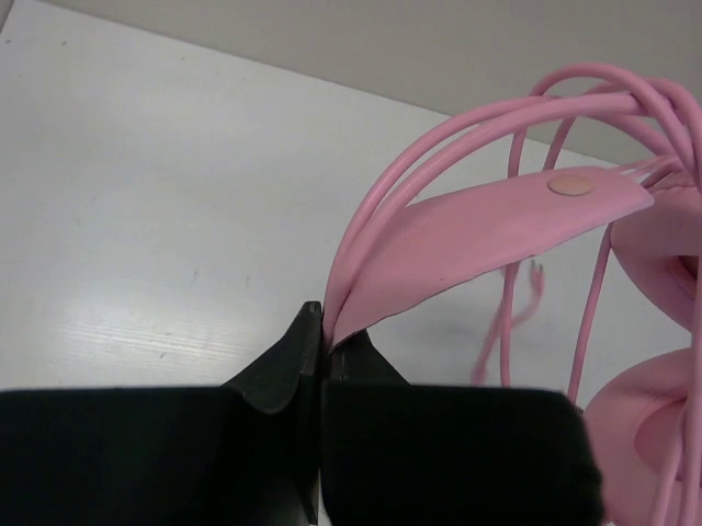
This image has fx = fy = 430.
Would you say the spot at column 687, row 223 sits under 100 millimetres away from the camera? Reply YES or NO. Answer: NO
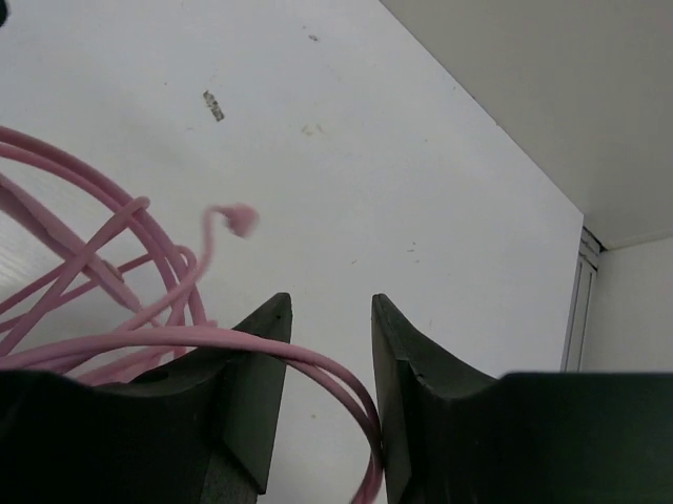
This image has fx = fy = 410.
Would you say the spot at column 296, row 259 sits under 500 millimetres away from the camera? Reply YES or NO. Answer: YES
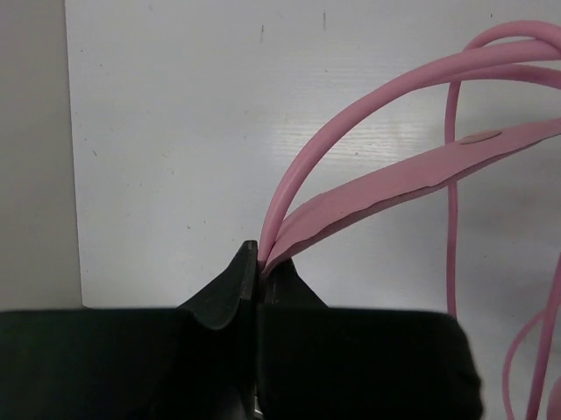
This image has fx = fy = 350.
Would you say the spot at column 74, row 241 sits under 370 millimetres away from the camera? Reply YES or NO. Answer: NO
